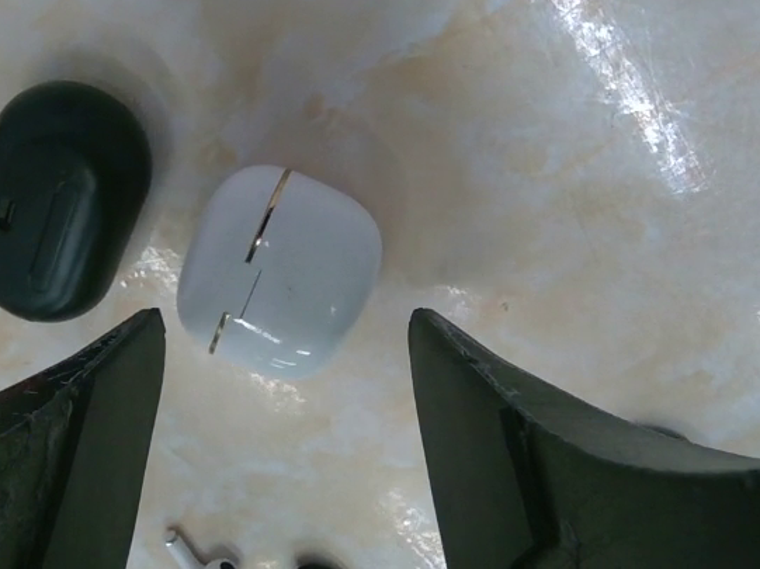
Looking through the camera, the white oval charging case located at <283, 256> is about 5.5 inches away.
